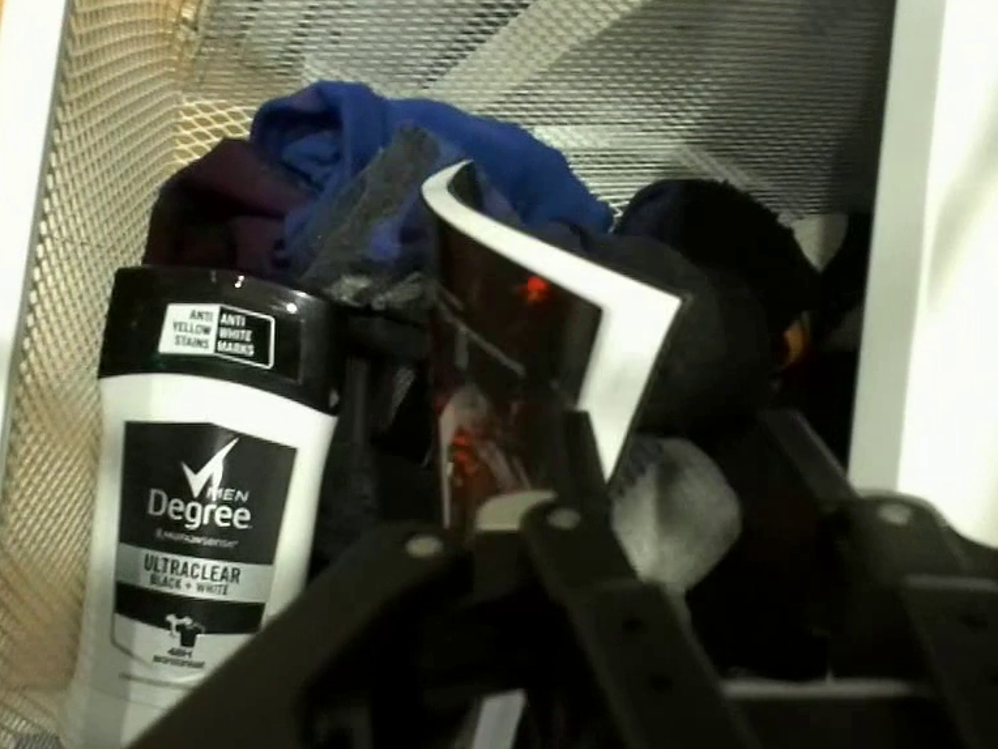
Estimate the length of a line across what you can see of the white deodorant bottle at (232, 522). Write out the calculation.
Actual size ≈ 6.1 cm
Opposite edges: (95, 508), (311, 531)
Size in pixels = √((311 - 95)² + (531 - 508)²) = 217 px
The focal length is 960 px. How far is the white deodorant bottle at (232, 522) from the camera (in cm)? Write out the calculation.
Distance from the camera = focal length · actual size / size in pixels = 960 · 6.1 / 217 = 27.0 cm
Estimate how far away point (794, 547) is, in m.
0.147
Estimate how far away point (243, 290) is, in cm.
26.1
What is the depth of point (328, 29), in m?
0.303
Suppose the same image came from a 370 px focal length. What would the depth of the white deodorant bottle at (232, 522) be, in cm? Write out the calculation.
Distance from the camera = focal length · actual size / size in pixels = 370 · 6.1 / 217 = 10.4 cm
